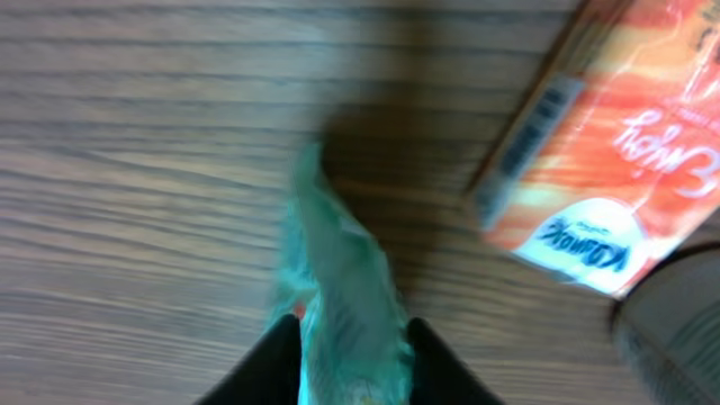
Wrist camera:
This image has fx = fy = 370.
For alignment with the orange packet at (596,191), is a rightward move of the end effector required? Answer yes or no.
yes
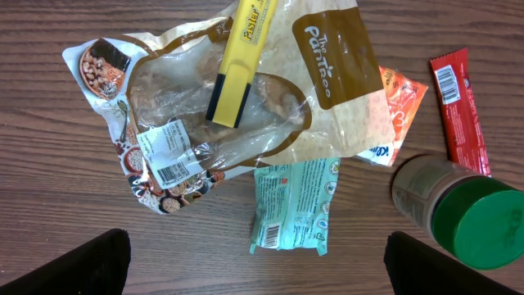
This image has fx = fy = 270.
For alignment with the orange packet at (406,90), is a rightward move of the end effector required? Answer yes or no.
yes
